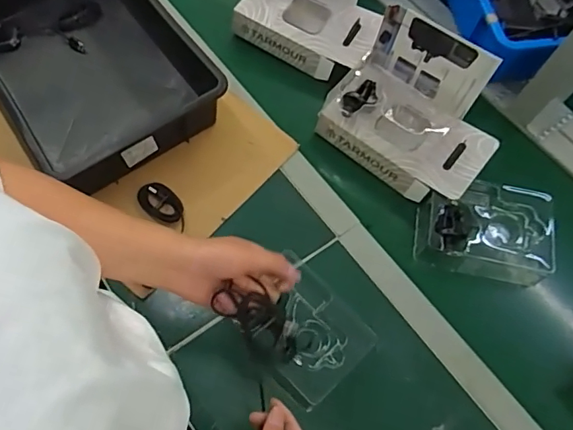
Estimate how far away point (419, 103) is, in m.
0.61
